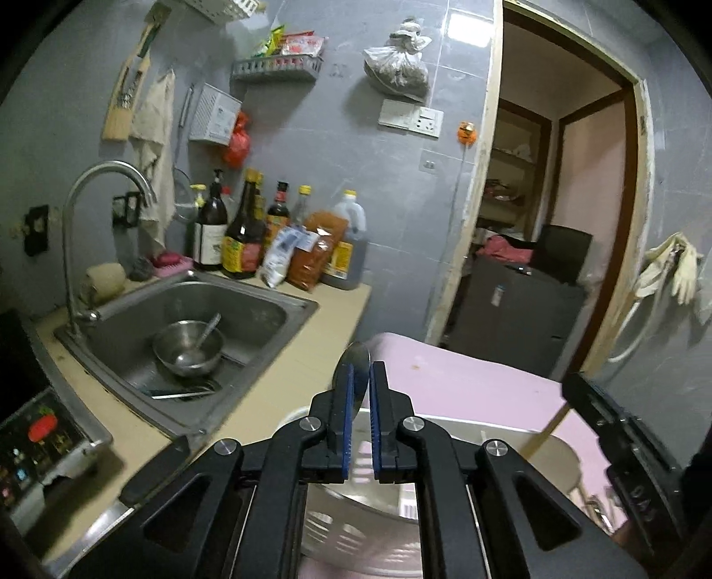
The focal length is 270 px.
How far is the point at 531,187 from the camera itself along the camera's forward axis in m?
1.665

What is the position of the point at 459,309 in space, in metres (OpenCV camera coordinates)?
(0.647, 0.056, 1.646)

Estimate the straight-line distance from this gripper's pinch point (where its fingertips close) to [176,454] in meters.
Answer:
0.186

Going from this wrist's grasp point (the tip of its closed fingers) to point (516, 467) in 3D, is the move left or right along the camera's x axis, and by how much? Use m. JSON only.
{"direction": "right", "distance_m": 0.044}

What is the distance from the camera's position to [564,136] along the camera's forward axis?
4.253 ft

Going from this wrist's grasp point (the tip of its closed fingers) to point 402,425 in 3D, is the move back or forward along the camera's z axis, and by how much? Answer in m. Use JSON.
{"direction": "back", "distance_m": 0.053}

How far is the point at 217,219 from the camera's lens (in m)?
0.601

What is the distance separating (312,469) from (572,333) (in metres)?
1.532

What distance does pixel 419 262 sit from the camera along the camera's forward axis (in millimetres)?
764

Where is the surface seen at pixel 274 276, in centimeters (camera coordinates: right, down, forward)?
(-19.8, -5.6, 62.8)

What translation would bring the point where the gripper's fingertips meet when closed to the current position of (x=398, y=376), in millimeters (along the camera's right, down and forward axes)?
(60, 79, 263)

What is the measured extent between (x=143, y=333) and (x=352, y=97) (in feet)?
2.648

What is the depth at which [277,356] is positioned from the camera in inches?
15.06

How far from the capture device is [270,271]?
62.7 cm

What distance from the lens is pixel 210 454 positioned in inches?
2.36

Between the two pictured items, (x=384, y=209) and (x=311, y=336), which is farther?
(x=384, y=209)

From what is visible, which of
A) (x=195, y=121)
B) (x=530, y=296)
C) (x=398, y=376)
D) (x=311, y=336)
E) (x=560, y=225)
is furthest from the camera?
(x=560, y=225)

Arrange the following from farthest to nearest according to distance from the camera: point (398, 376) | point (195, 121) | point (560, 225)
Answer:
1. point (560, 225)
2. point (195, 121)
3. point (398, 376)

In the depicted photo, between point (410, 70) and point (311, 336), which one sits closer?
point (311, 336)

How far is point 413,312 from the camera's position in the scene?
2.672 ft

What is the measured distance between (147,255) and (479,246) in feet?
6.410

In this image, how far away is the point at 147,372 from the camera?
428 millimetres

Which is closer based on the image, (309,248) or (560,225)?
(309,248)

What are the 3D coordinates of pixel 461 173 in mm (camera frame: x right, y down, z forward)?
(291, -353, 666)

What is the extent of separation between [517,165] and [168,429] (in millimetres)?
2388

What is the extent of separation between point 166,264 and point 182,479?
67.7cm

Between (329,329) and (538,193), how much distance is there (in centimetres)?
200.0
